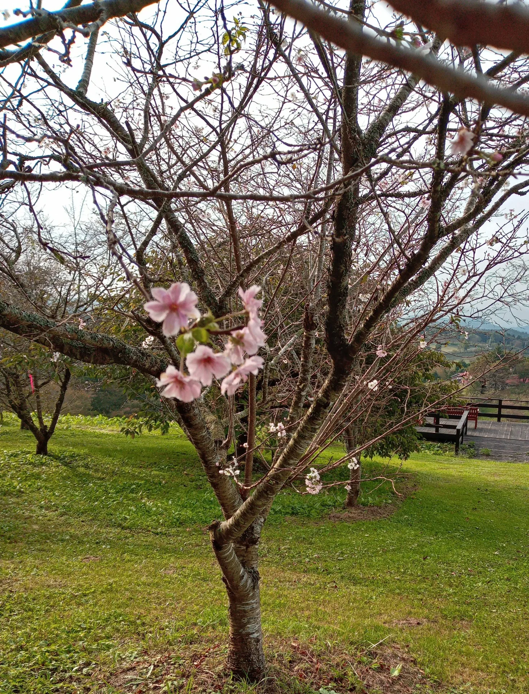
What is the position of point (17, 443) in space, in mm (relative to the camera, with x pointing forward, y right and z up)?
(10031, -5391, -2112)

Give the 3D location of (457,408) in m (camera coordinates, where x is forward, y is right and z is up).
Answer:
(2.74, 1.16, -0.37)

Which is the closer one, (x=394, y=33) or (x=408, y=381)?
(x=394, y=33)

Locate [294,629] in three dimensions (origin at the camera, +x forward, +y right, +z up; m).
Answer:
(3.88, 0.25, -2.39)

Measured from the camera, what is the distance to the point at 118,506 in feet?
23.5

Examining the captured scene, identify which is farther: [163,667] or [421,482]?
[421,482]

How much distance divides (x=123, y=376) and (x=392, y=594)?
5387 mm

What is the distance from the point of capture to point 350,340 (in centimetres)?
231

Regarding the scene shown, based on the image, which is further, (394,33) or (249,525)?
(249,525)

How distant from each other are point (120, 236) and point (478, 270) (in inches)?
122

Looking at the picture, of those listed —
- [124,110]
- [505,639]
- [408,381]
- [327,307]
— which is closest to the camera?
[327,307]

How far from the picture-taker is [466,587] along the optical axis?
16.9ft

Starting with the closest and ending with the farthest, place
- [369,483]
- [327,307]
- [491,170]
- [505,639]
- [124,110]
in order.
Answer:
[491,170]
[327,307]
[124,110]
[505,639]
[369,483]

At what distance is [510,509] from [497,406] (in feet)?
30.9

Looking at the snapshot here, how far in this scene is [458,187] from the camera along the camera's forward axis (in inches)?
109

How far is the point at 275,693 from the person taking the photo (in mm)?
2914

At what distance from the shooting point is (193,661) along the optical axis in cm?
325

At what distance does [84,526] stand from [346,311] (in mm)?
5664

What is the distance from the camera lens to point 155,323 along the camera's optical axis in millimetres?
2367

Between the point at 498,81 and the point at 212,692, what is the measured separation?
382cm

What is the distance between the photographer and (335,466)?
2811mm

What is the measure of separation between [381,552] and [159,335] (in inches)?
196

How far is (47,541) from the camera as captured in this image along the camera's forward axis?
19.3ft
